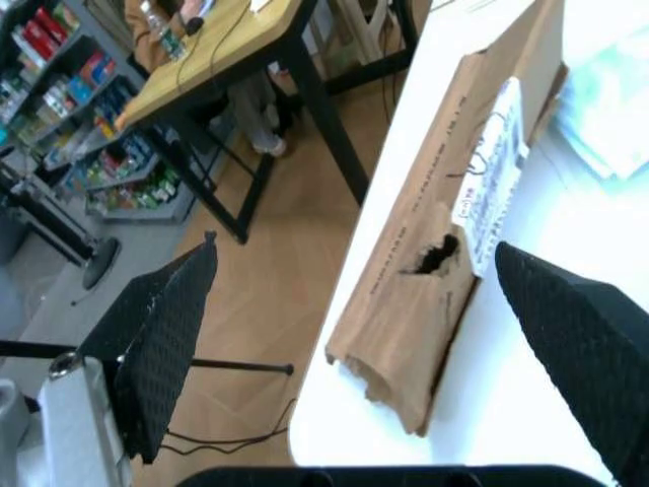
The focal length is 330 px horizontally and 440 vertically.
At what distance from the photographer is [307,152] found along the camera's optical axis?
1.869 m

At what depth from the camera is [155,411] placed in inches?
3.11

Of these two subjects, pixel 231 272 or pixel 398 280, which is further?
pixel 231 272

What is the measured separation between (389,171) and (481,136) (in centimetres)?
14.4

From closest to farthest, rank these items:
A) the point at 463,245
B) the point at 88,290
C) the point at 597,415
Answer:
the point at 597,415 < the point at 463,245 < the point at 88,290

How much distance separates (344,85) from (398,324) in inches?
70.22

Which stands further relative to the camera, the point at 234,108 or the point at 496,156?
the point at 234,108

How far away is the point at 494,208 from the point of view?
0.626ft

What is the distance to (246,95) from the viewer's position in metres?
1.735

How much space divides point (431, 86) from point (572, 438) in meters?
0.266

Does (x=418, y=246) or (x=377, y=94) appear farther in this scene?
(x=377, y=94)

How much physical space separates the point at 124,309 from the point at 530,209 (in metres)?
0.249

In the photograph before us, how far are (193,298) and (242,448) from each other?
1.287 m

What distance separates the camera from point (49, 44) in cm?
189.6

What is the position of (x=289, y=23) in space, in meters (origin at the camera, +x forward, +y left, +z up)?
(0.831, 0.082, 0.420)

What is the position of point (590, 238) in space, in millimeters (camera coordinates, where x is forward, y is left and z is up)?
(202, -167, 3)

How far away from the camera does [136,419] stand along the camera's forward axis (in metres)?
0.074

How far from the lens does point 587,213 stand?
0.209m

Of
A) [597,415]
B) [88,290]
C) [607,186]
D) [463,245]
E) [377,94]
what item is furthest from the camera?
[88,290]

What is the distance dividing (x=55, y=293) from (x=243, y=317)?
9.664 feet

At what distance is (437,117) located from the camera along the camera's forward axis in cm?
26.2

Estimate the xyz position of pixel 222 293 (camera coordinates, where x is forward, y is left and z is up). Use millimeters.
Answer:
(1734, 523, -192)

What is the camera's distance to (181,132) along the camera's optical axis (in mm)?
1799
